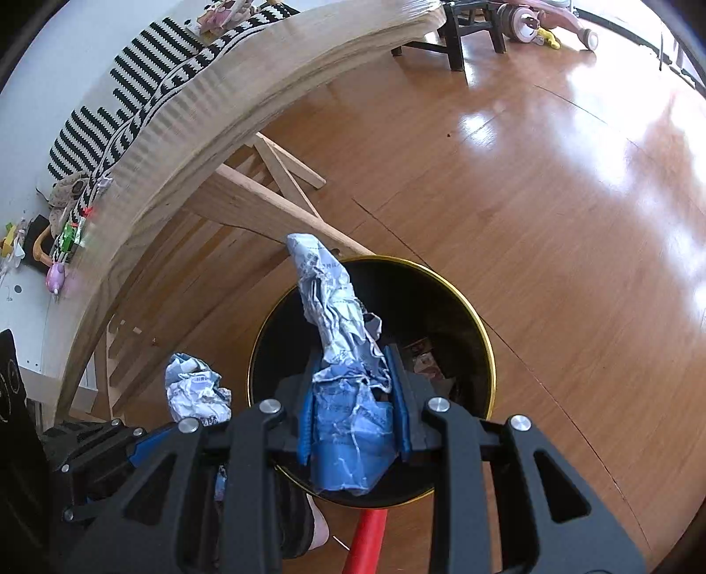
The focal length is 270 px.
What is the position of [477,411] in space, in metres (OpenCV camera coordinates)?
(0.123, 0.122, 0.234)

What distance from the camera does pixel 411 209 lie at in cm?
63.7

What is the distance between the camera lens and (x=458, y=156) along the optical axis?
64.3 centimetres

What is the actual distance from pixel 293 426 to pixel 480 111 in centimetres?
96.0

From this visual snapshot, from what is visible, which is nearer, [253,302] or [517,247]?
[517,247]

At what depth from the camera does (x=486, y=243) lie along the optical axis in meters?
0.542

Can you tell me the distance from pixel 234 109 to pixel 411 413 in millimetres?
177

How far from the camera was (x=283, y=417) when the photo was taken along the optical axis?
0.254 feet

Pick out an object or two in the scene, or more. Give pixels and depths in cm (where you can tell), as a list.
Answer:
- light wooden table (247, 102): 12.0 cm
- long crumpled blue-white wrapper (331, 309): 11.9 cm
- striped cloth (146, 88)

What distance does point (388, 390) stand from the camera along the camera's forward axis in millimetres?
97

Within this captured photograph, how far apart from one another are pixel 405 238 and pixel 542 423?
50.3 cm

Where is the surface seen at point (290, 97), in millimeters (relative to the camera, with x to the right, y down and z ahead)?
(-35, -106, 119)

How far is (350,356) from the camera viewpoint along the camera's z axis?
0.358ft

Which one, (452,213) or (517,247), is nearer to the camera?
(517,247)

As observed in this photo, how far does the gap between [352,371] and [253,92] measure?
16.2 centimetres

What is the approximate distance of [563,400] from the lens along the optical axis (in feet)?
1.224

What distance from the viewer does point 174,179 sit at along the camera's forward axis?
12.1 cm
